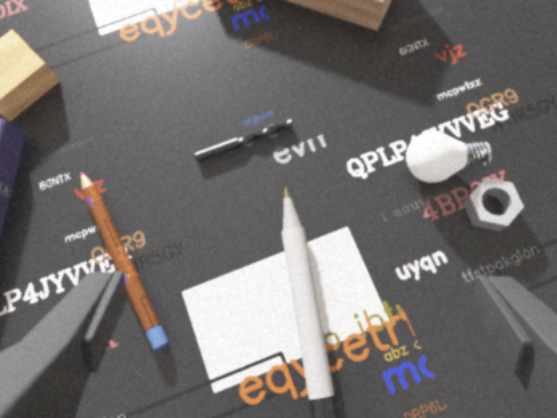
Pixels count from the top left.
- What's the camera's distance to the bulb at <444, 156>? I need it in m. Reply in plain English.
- The camera sees the bulb at <444, 156> at a depth of 0.274 m.
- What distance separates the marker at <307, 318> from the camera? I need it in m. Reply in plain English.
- Measured from the camera, the marker at <307, 318> is 0.269 m away.
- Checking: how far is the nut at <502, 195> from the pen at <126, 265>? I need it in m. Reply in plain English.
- A straight line from the nut at <502, 195> to the pen at <126, 265> would be 0.221 m long.
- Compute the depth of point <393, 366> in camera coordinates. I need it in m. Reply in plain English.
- From the viewpoint of this photo, point <393, 366> is 0.272 m away.
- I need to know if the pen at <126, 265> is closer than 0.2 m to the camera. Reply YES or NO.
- NO
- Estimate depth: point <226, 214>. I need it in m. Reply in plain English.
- The photo places point <226, 214> at a depth of 0.302 m.
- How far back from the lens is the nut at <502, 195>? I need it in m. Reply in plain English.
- The distance from the camera to the nut at <502, 195> is 0.287 m.
